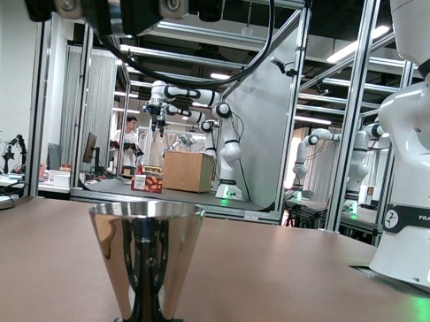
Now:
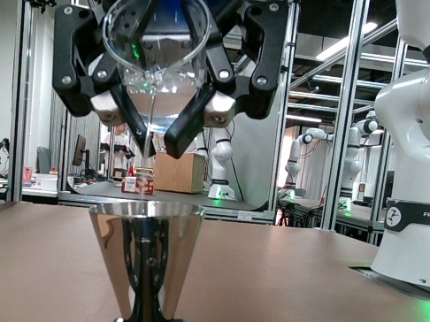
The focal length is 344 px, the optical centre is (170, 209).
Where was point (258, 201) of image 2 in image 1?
[265, 201]
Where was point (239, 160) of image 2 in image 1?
[247, 161]
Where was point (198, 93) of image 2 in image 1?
moved
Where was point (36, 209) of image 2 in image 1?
[51, 204]
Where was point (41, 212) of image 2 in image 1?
[55, 207]
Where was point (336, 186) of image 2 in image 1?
[341, 189]
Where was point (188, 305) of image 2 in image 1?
[199, 293]
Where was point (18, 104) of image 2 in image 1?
[36, 104]
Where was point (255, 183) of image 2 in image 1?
[262, 184]
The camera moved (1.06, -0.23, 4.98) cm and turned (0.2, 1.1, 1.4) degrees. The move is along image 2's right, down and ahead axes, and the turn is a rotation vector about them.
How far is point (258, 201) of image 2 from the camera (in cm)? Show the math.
Same point in image 1: (265, 201)
Lens distortion: small
With the camera's turn undone = (265, 201) rotated by (-0.2, -1.1, -1.4) degrees = (258, 200)
Parallax in y = 200 - 201 = -1 px, too small to triangulate
Depth ~ 215.7 cm
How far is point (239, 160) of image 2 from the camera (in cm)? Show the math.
Same point in image 1: (247, 161)
Lens distortion: small
With the camera's turn undone = (247, 161) rotated by (-0.2, -1.1, -1.4) degrees = (239, 161)
Parallax in y = 161 - 160 = 1 px, too small to triangulate
Depth ~ 255.1 cm
